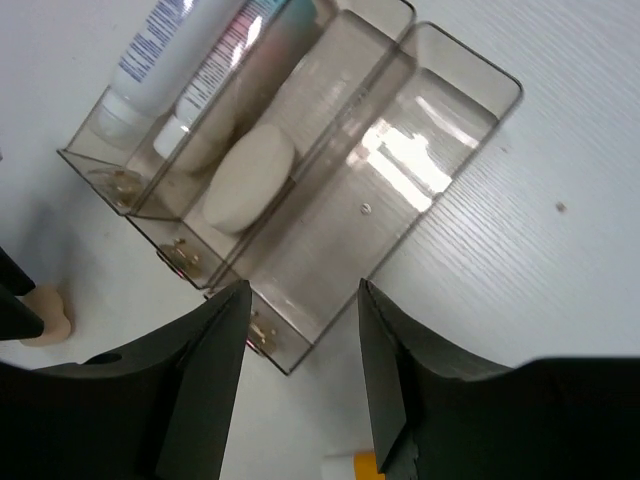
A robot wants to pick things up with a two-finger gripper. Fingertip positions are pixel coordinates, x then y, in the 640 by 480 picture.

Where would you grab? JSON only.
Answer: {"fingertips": [[245, 347], [315, 341]]}

